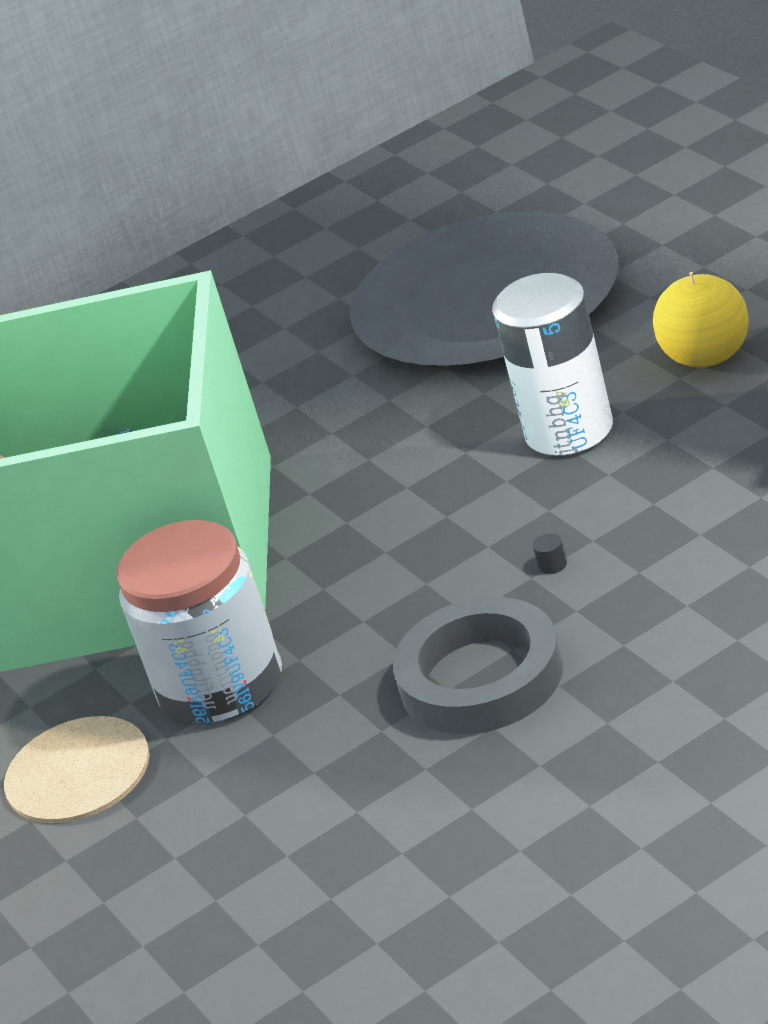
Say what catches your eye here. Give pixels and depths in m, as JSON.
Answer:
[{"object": "plate", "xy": [464, 279], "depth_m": 2.218}, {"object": "coaster", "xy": [76, 769], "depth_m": 1.835}]

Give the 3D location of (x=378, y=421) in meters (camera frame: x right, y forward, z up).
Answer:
(-0.004, 2.091, 0.069)

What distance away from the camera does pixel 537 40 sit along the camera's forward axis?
15.148 feet

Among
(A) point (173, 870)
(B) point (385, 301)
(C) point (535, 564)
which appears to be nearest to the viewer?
(A) point (173, 870)

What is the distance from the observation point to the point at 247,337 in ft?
7.33

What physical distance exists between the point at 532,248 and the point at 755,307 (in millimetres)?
218

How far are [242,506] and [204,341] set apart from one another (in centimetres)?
11.9

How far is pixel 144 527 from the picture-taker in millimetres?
1876

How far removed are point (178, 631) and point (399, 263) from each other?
55.3 centimetres

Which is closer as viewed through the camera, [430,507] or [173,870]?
[173,870]

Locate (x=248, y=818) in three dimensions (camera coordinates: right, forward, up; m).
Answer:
(-0.087, 1.761, -0.197)

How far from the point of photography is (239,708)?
6.024 feet

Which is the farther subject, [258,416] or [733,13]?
[733,13]

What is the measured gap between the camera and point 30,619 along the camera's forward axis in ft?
6.31

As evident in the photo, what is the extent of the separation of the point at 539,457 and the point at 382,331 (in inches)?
8.92

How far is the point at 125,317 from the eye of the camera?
78.77 inches

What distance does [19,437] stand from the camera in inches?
81.18

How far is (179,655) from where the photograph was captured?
1806mm
